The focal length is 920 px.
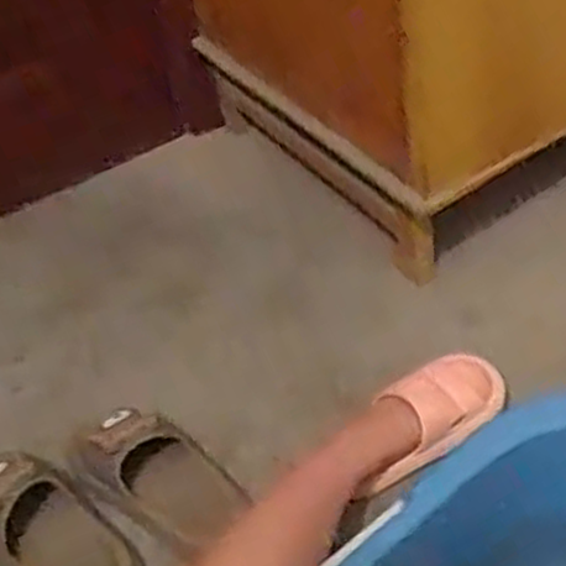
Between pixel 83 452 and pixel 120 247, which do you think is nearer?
pixel 83 452

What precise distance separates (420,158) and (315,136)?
0.139 m

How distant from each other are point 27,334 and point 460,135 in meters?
0.589

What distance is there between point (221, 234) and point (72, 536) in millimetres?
395

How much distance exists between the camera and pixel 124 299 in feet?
3.878

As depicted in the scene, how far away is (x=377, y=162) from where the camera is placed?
3.652 ft

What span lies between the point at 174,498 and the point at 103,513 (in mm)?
74

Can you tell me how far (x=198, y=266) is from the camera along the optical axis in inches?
46.37

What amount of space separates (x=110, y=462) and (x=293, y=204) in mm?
372

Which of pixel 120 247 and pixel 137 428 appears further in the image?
pixel 120 247

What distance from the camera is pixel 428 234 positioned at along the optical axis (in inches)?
46.24

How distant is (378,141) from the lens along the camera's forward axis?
3.603 feet

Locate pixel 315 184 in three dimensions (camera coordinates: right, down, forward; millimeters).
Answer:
(42, -123, 1144)

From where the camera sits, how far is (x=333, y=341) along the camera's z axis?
1.210 meters

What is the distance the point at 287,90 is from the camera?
1006 millimetres

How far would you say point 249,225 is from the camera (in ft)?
3.849

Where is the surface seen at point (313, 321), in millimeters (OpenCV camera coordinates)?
(41, 50, 1202)

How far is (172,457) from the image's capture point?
1.039m

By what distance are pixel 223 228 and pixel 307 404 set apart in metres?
0.249

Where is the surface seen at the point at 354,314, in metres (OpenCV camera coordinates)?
(0.095, 0.041, 1.212)
